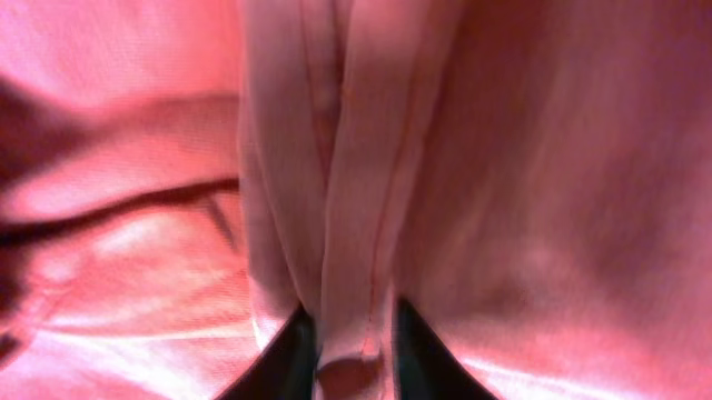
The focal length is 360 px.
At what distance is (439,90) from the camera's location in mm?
82

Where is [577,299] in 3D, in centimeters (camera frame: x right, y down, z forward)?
(6.2, 2.8, 9.9)

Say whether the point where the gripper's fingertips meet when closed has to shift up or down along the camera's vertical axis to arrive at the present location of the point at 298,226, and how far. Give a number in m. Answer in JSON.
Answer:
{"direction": "up", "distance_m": 0.028}

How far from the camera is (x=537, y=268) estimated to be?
0.097m

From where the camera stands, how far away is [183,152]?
0.091m

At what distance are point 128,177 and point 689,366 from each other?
16.6cm

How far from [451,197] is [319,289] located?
43 mm

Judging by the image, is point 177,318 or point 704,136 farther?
point 177,318

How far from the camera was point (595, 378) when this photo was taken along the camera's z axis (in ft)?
0.352

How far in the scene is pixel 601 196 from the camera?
3.46 inches

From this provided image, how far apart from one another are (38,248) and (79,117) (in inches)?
1.75

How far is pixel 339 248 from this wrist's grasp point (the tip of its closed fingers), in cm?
2.2

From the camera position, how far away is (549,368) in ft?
0.350

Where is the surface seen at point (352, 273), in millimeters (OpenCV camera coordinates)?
(0, 20, 98)

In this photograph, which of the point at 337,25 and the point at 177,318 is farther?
the point at 177,318

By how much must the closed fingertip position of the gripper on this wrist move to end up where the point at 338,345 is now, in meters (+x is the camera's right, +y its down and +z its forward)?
(-0.004, 0.005, 0.004)

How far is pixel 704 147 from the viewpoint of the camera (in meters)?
0.082

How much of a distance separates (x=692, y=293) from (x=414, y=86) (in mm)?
93

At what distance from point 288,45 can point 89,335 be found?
10.8 cm

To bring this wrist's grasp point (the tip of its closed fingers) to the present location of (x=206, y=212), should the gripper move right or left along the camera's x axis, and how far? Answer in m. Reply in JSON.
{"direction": "left", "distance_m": 0.040}

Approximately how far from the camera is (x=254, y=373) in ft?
0.197

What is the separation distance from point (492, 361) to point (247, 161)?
3.58 inches

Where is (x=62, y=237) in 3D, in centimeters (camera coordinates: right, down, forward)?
(-8.3, 1.1, 10.3)

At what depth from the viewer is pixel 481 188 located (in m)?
0.091

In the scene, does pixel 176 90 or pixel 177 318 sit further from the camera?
pixel 177 318
